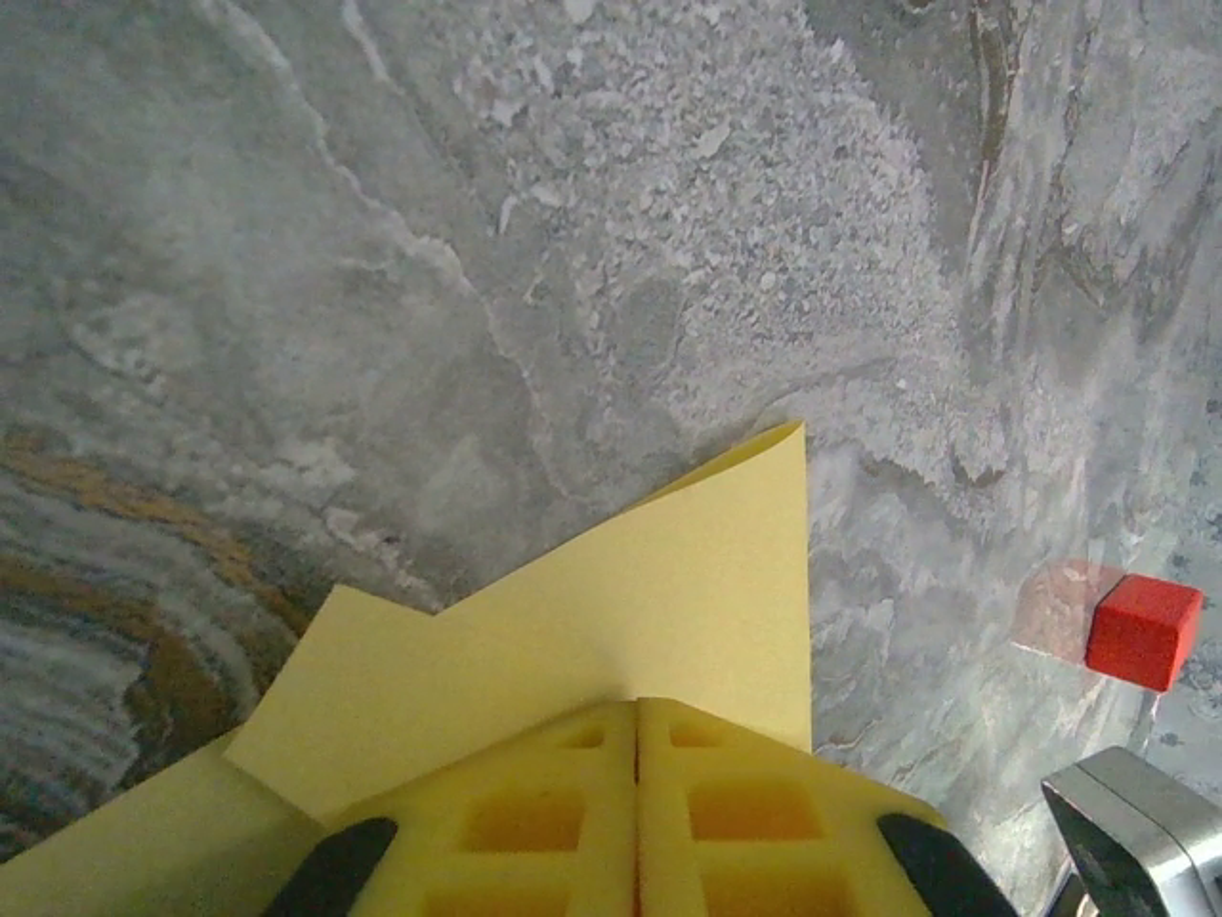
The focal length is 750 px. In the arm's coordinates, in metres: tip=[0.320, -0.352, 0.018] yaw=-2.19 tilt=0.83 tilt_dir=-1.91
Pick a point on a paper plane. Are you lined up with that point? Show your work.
Paper plane: pixel (631, 593)
Going straight down, the gripper lands at: (613, 731)
Gap right in the picture ≈ 0.001 m
Gap up in the picture ≈ 0.019 m
Picture right, in the arm's axes = (cos(yaw), sin(yaw)) = (cos(-2.19), sin(-2.19)) = (-0.580, -0.814)
Picture up, in the arm's axes = (-sin(yaw), cos(yaw)) = (0.814, -0.580)
Move = gap right × picture right + gap up × picture up = 0.001 × (-0.580, -0.814) + 0.019 × (0.814, -0.580) = (0.015, -0.012) m
New position = tip + move = (0.320, -0.352) + (0.015, -0.012) = (0.335, -0.364) m
Distance to move = √(0.015² + (-0.012)²) = 0.019 m
Lined up (within 0.02 m)? 0.019 < 0.02, so yes
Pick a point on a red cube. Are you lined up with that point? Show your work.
Red cube: pixel (1144, 631)
Going straight down, the gripper lands at: (613, 731)
Gap right in the picture ≈ 0.291 m
Gap up in the picture ≈ -0.086 m (measured parallel to the ground, though from here the point appears above the landing spot)
Picture right, in the arm's axes = (cos(yaw), sin(yaw)) = (cos(-2.19), sin(-2.19)) = (-0.580, -0.814)
Picture up, in the arm's axes = (-sin(yaw), cos(yaw)) = (0.814, -0.580)
Move = gap right × picture right + gap up × picture up = 0.291 × (-0.580, -0.814) + (-0.086) × (0.814, -0.580) = (-0.239, -0.187) m
New position = tip + move = (0.320, -0.352) + (-0.239, -0.187) = (0.081, -0.539) m
Distance to move = √((-0.239)² + (-0.187)²) = 0.303 m
Lined up (within 0.02 m)? 0.303 ≥ 0.02, so no
